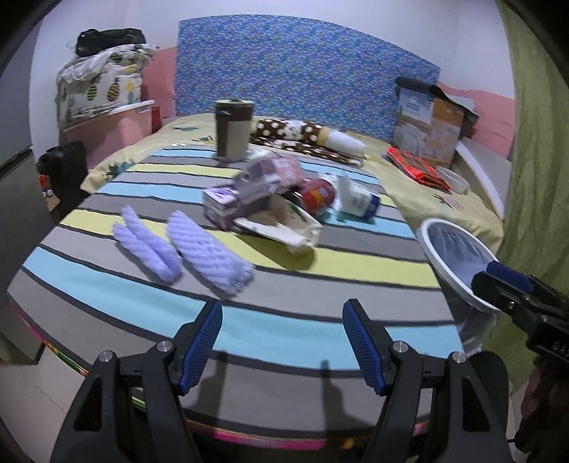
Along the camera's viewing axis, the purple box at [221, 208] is 244 mm out.
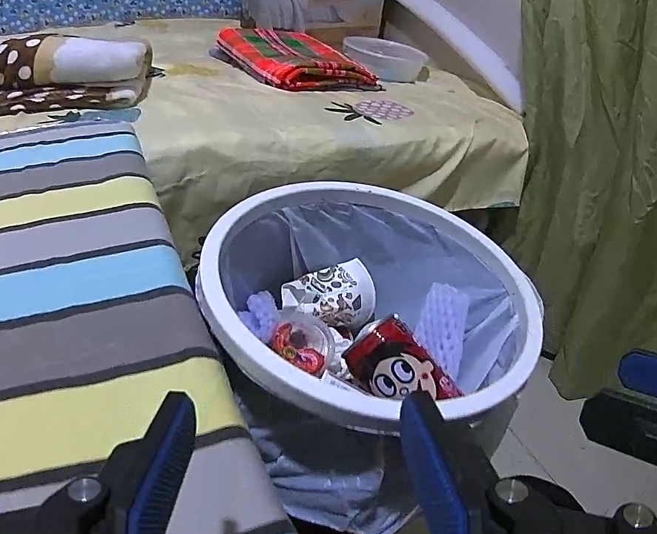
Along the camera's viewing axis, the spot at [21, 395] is 183 mm out.
